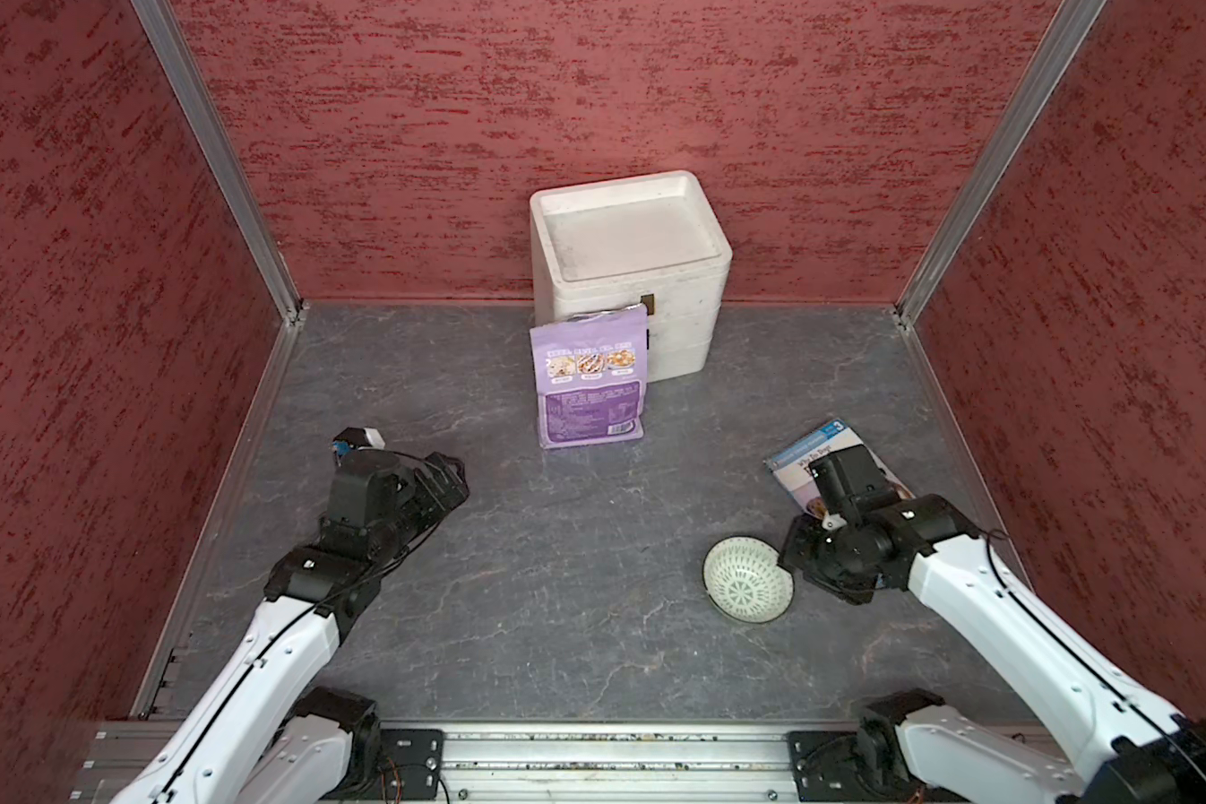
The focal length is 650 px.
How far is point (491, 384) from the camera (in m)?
1.119
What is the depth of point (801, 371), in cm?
114.2
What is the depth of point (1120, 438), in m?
0.798
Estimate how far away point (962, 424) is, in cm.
112.2
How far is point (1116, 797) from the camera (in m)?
0.397
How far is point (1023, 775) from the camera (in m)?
0.511
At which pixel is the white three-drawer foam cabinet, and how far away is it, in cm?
(663, 245), 98.9 cm
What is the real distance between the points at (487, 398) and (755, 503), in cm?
46.3
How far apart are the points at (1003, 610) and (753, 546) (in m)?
0.393
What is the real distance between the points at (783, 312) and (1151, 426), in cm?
57.6
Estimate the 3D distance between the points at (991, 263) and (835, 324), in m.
0.263
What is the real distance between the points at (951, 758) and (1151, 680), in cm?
37.4
